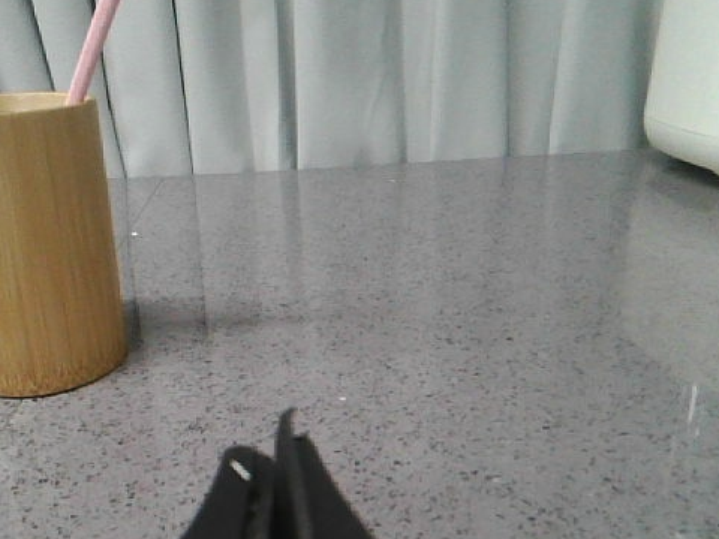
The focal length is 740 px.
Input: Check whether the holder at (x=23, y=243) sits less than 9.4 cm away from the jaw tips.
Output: No.
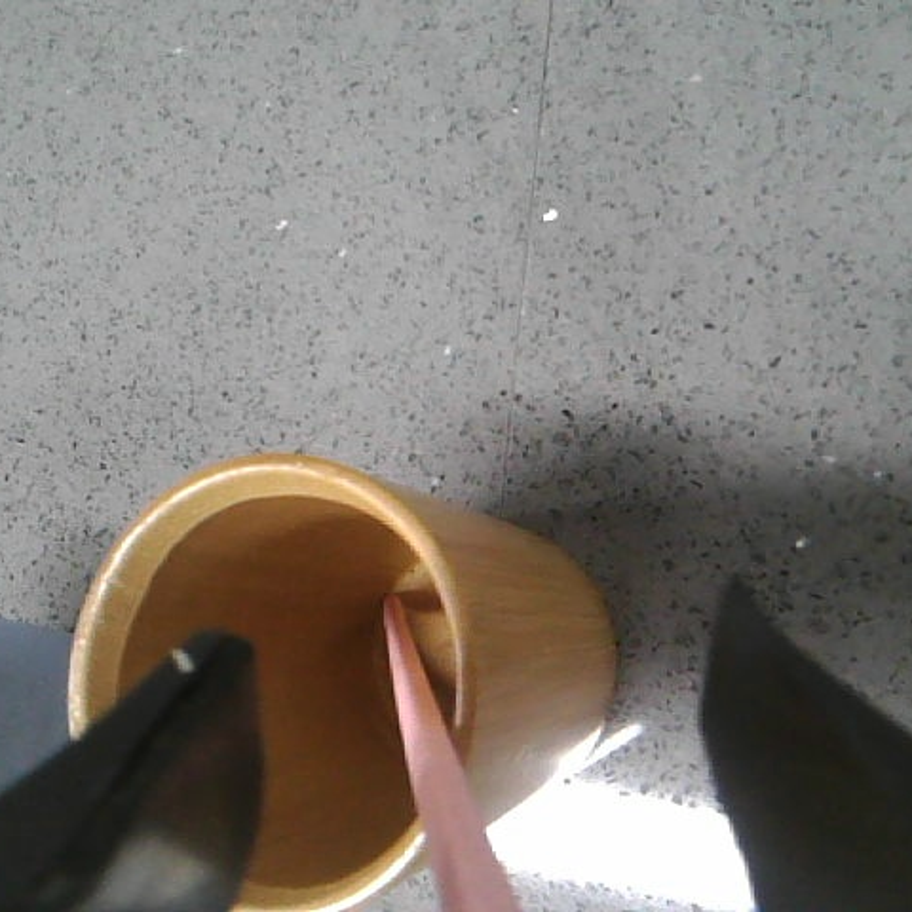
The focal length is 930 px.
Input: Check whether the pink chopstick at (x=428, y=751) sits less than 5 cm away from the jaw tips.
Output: Yes.
